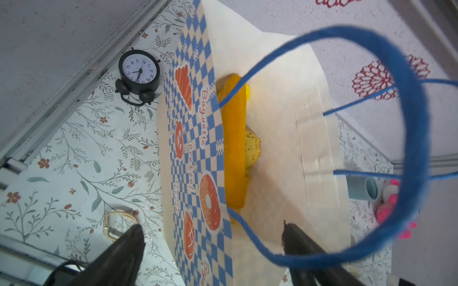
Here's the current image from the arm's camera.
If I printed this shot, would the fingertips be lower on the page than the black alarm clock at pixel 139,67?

yes

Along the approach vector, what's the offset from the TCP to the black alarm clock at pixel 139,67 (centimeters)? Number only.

34.3

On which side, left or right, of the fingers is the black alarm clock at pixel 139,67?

left

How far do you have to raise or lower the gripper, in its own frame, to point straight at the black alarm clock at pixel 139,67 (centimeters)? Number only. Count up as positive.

6.7

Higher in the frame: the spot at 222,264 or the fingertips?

the fingertips

